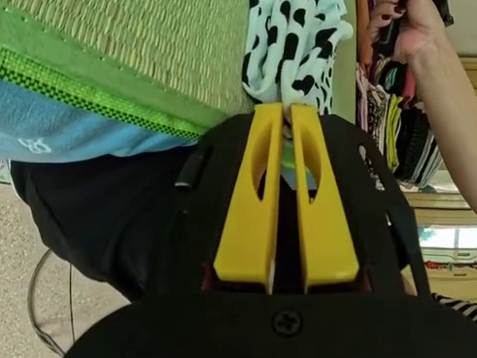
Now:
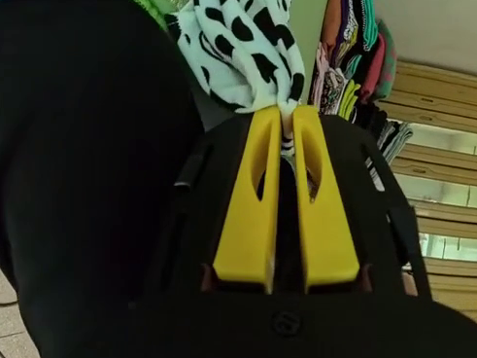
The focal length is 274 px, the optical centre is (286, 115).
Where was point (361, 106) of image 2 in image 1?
[405, 113]
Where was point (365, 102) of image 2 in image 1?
[408, 108]
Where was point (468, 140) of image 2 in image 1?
out of view
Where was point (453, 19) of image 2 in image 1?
out of view
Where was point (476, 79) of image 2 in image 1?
out of view
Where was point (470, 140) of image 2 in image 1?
out of view
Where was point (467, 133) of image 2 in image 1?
out of view
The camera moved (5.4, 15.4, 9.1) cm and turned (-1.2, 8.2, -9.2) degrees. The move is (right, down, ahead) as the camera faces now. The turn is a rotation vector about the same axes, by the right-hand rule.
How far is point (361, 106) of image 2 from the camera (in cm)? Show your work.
In image 1: (405, 113)
Lens distortion: too large to triangulate
Estimated depth ≈ 246.3 cm
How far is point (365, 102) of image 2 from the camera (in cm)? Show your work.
In image 1: (408, 108)
Lens distortion: too large to triangulate
Estimated depth ≈ 251.4 cm
